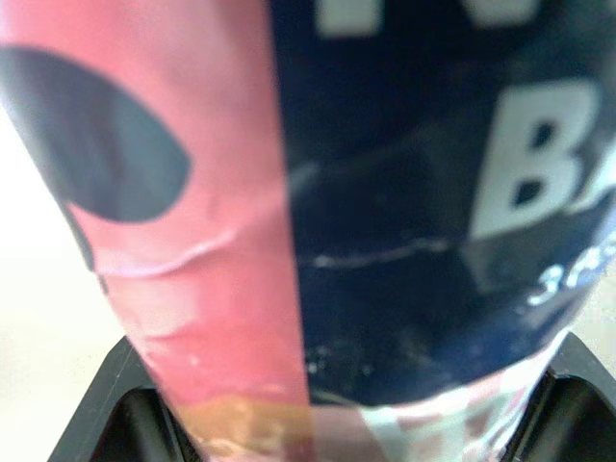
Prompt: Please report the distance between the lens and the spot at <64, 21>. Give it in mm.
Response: Approx. 41 mm

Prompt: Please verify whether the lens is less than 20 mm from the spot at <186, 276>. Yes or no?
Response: No

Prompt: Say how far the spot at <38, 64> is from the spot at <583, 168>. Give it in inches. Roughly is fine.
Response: Approx. 3 in

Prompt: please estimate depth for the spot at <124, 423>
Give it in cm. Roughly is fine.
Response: Approx. 6 cm

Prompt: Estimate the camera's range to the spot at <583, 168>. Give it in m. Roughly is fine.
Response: Approx. 0.05 m

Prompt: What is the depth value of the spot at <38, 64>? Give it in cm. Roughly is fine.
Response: Approx. 4 cm

